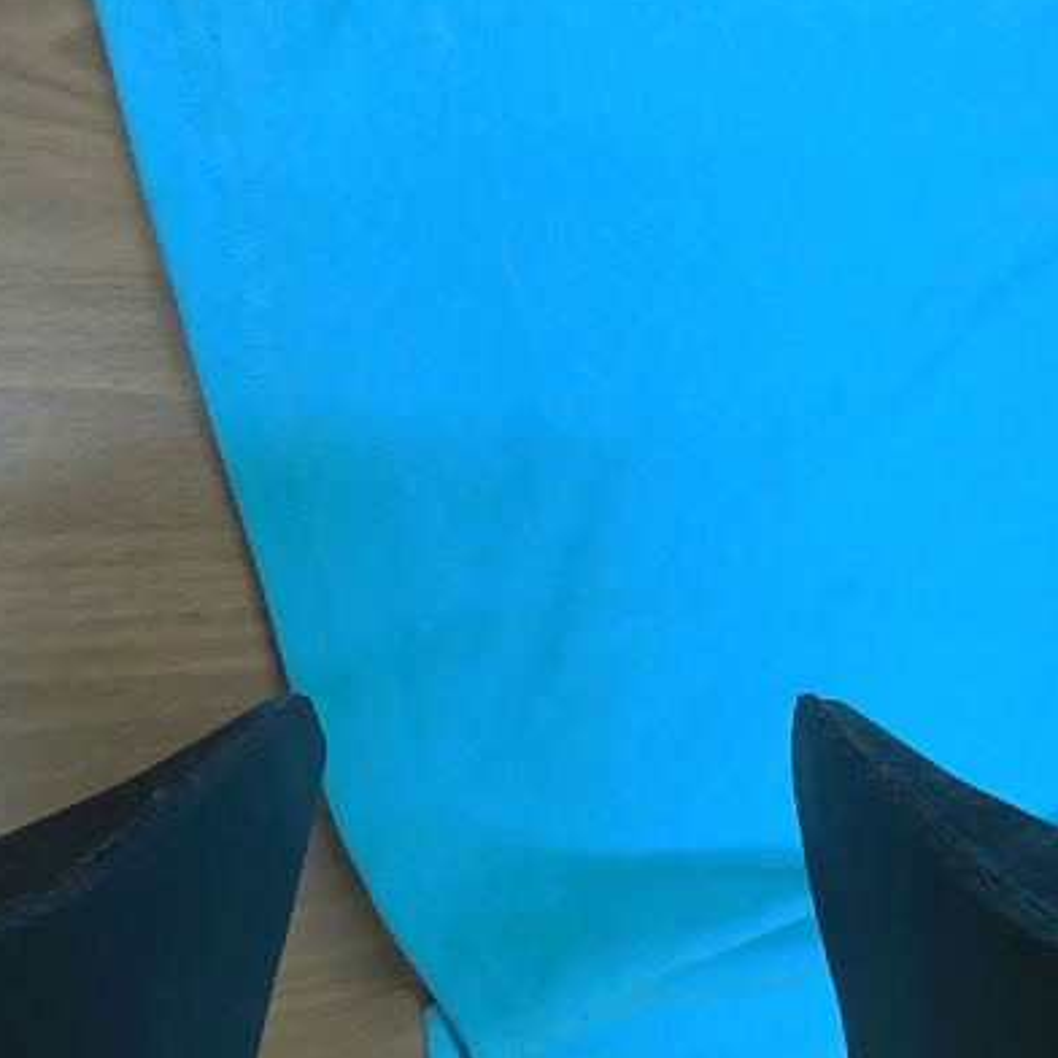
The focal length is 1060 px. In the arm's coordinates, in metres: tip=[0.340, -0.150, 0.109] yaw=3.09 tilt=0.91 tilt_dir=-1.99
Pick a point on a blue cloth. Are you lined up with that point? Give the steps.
Blue cloth: pixel (908, 330)
Going straight down, the gripper lands at: (392, 653)
Error right in the picture ≈ 0.142 m
Error up in the picture ≈ 0.081 m
Picture right, in the arm's axes = (cos(yaw), sin(yaw)) = (cos(3.09), sin(3.09)) = (-0.999, 0.052)
Picture up, in the arm's axes = (-sin(yaw), cos(yaw)) = (-0.052, -0.999)
Move = error right × picture right + error up × picture up = 0.142 × (-0.999, 0.052) + 0.081 × (-0.052, -0.999) = (-0.146, -0.074) m
Target = tip + move = (0.340, -0.150) + (-0.146, -0.074) = (0.194, -0.224) m
Distance to move = √((-0.146)² + (-0.074)²) = 0.164 m
Lined up (within 0.02 m)? 0.164 ≥ 0.02, so no
